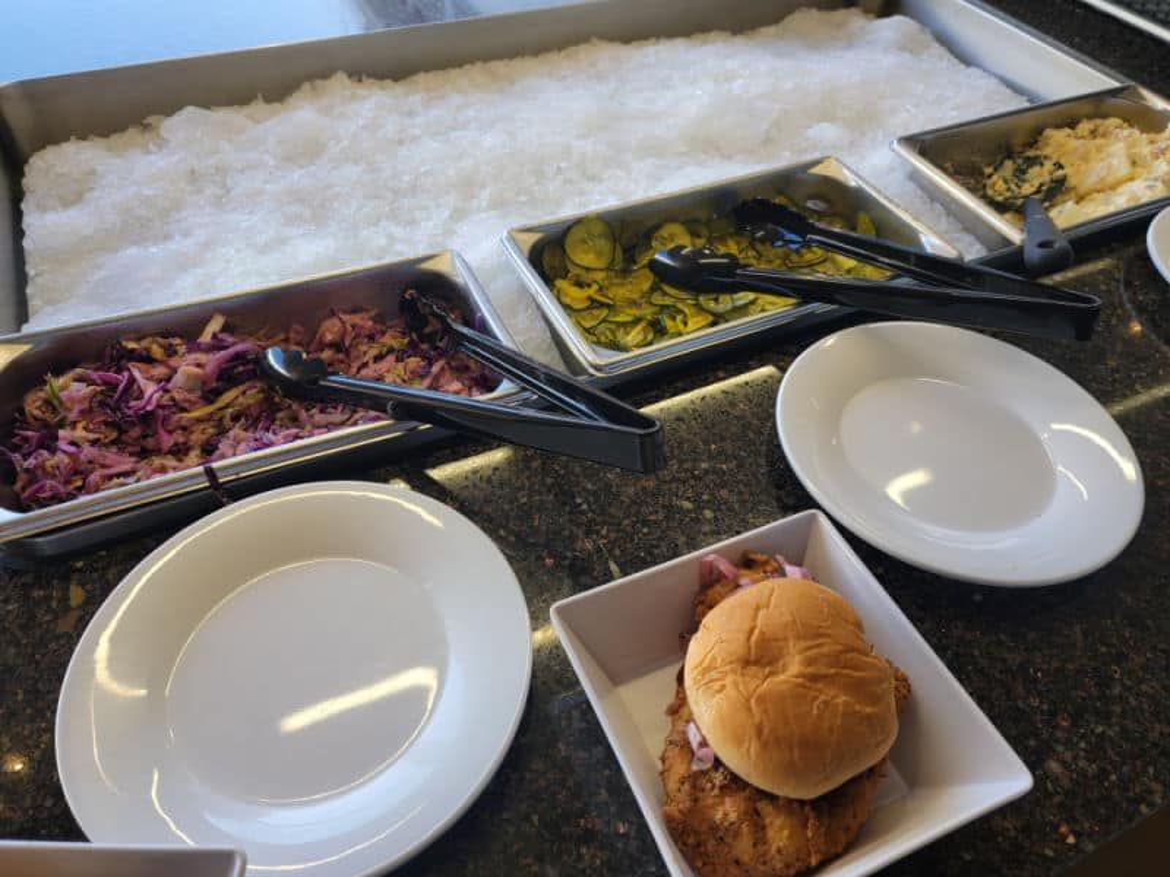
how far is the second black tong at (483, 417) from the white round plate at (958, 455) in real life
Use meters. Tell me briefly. Looks like 0.28m.
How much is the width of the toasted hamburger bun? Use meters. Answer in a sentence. It's about 0.09m across.
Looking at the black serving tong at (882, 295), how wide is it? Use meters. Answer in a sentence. I'd say 0.05m.
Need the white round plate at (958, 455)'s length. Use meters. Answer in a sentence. It's about 0.22m long.
